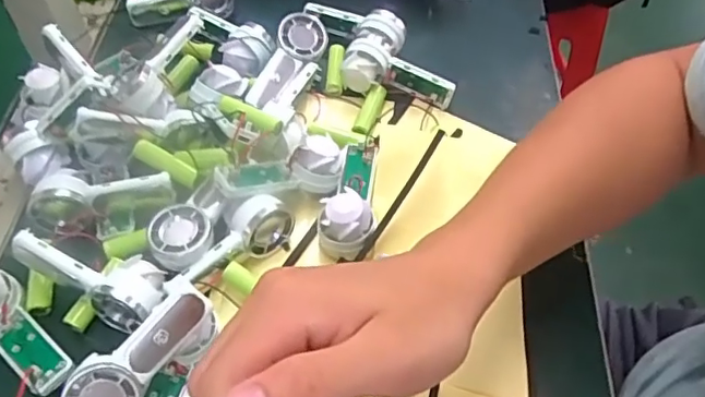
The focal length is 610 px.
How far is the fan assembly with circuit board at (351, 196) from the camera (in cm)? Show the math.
Endpoints: (349, 145), (345, 260)
True size ~ 8.1 cm
Size in pixels = sqrt((349 - 345)**2 + (260 - 145)**2) = 115 px
Depth = focal length * true size / size in pixels = 610 * 8.1 / 115 = 43.0 cm
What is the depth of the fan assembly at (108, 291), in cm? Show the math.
Endpoints: (20, 230), (151, 312)
True size ~ 9.6 cm
Size in pixels = sqrt((151 - 20)**2 + (312 - 230)**2) = 155 px
Depth = focal length * true size / size in pixels = 610 * 9.6 / 155 = 37.8 cm
